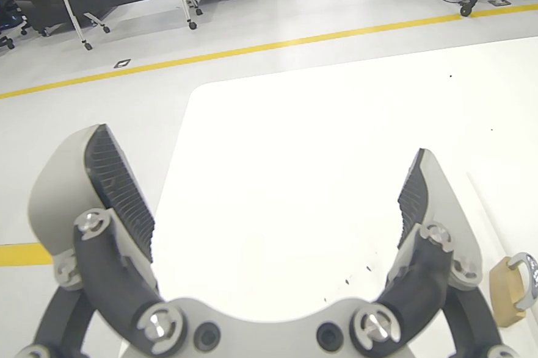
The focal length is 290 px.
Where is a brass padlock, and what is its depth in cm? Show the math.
Pixel: (509, 297)
Edge pixels: (511, 257), (520, 319)
Size in pixels = √((520 - 511)² + (319 - 257)²) = 63 px
True size ≈ 4.3 cm
Depth = focal length × true size / size in pixels = 290 × 4.3 / 63 = 19.8 cm
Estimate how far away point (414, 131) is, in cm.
36.5
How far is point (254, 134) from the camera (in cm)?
40.9
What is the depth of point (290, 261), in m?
0.280
